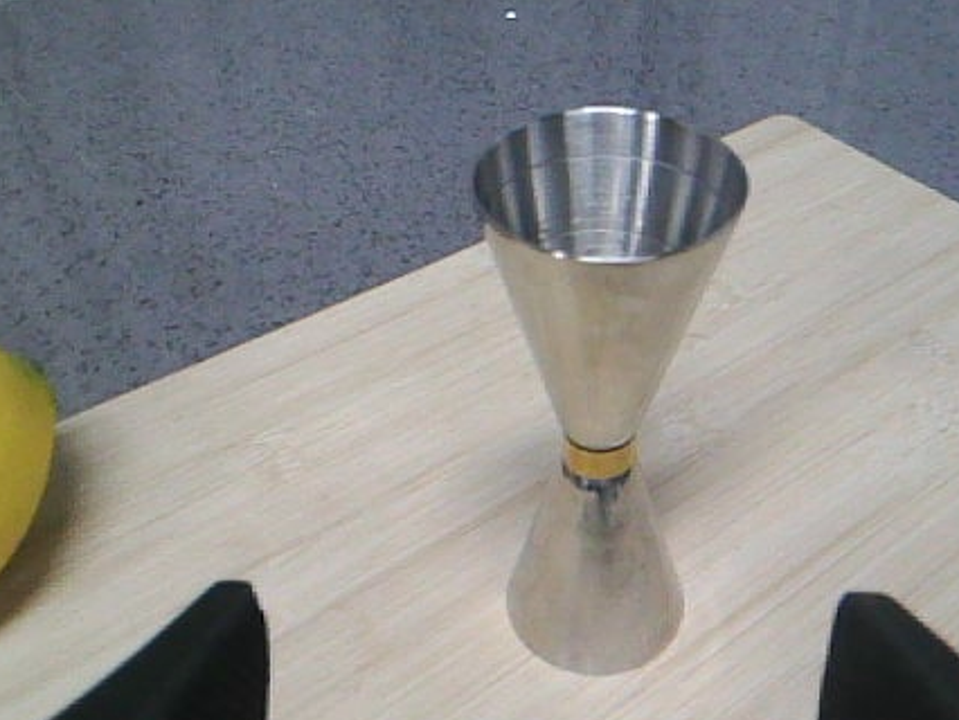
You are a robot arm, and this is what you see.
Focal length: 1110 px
In this image, the depth of the jigger at 608,208 is roughly 20.0 cm.
Relative to the jaws, the side-to-side position of the jigger at 608,208 is 1.2 cm right.
To line the gripper up with the jigger at 608,208 in its own frame, it must move 2.5 cm up.
